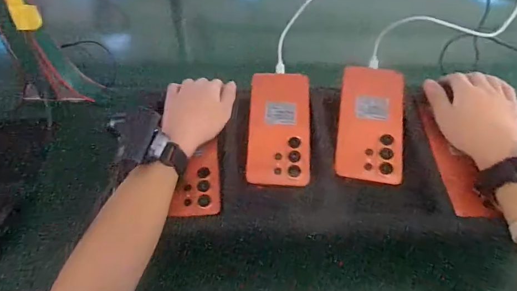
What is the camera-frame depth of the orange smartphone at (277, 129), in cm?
49.9
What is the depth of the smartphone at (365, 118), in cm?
48.7
